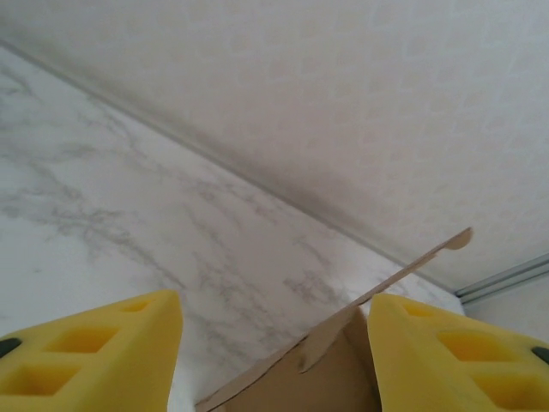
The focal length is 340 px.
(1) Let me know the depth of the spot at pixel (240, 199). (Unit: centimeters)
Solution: 57.7 cm.
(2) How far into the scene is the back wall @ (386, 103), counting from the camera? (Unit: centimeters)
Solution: 50.6 cm.
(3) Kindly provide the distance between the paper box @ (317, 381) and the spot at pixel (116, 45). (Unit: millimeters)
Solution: 555 mm.
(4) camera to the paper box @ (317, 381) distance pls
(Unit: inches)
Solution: 18.3 in.
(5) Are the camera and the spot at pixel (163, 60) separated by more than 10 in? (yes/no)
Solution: Yes.
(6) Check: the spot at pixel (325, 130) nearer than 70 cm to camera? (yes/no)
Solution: Yes.
